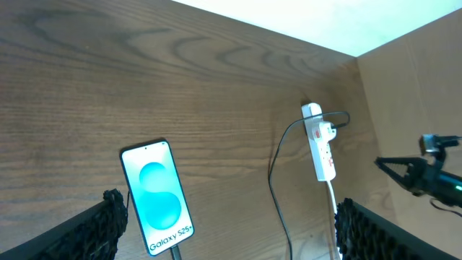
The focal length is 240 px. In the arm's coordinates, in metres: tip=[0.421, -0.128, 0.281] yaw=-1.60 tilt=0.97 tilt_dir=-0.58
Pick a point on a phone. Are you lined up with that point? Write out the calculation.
Phone: pixel (146, 158)
Where the gripper would land if it went straight down: (101, 207)
Offset right in the picture ~ 0.048 m
Offset up in the picture ~ 0.070 m
Picture right, in the arm's axes = (cos(yaw), sin(yaw)) = (cos(-1.60), sin(-1.60)) = (-0.029, -1.000)
Picture up, in the arm's axes = (-sin(yaw), cos(yaw)) = (1.000, -0.029)
Move = offset right * picture right + offset up * picture up = 0.048 * (-0.029, -1.000) + 0.070 * (1.000, -0.029) = (0.069, -0.050) m
New position = tip + move = (0.421, -0.128) + (0.069, -0.050) = (0.490, -0.178) m
Length of the move = sqrt(0.069**2 + (-0.050)**2) = 0.085 m
Lined up (within 0.02 m)? 0.085 >= 0.02, so no
